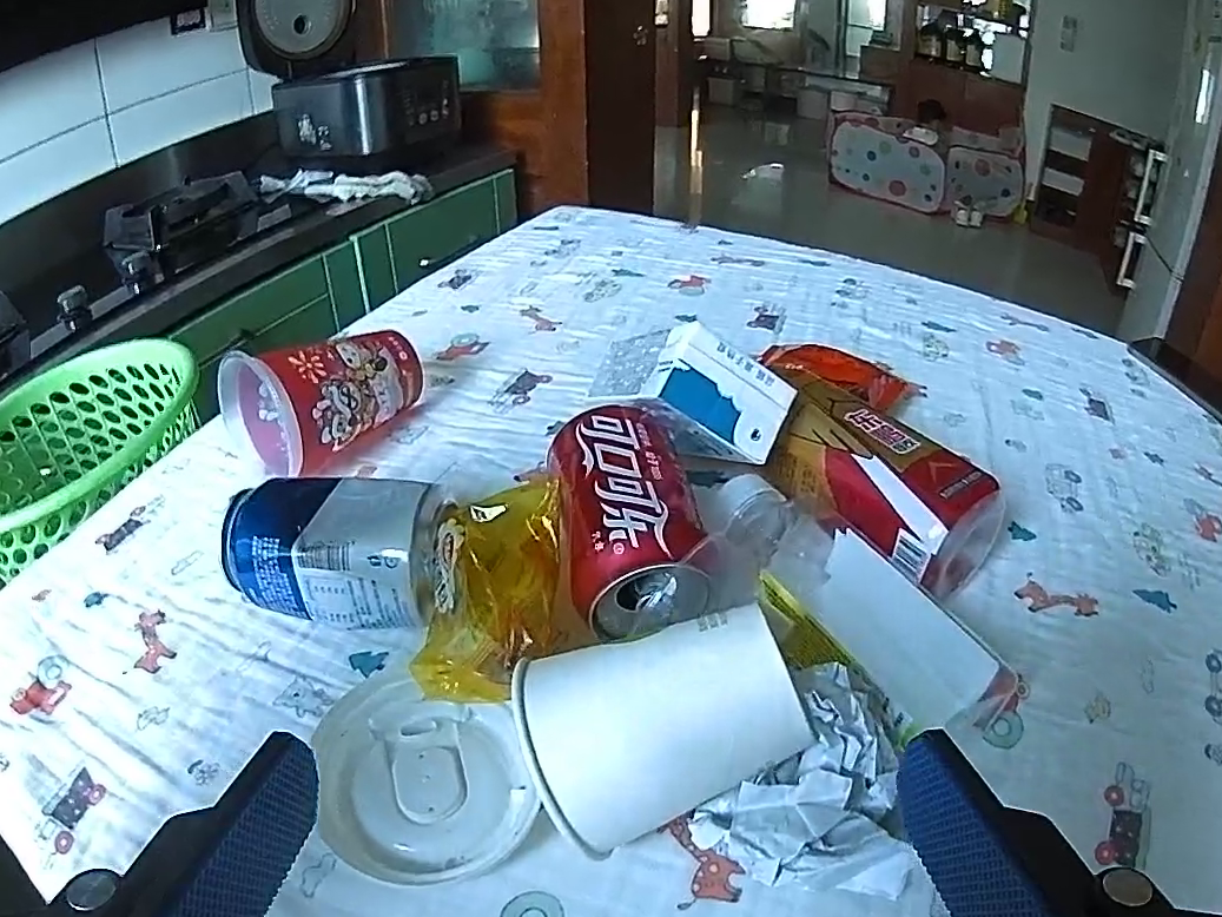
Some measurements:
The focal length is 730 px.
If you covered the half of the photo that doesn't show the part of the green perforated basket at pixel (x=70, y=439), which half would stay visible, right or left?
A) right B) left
B)
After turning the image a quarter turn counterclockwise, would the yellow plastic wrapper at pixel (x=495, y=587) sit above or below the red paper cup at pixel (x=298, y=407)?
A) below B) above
B)
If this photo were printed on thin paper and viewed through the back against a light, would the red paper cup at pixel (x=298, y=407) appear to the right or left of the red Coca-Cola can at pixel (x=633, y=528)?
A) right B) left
A)
